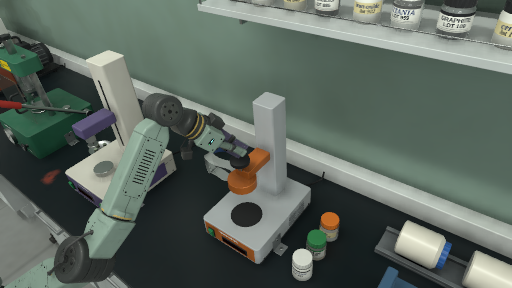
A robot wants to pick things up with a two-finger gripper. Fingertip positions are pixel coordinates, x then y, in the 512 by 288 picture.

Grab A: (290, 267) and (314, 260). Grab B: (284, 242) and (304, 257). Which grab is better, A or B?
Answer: A

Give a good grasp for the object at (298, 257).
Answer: [[288, 263], [316, 265]]

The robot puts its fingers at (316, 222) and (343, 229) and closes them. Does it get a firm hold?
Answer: Yes

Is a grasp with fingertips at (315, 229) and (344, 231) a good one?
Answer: Yes

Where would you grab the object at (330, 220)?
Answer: [[316, 223], [342, 227]]

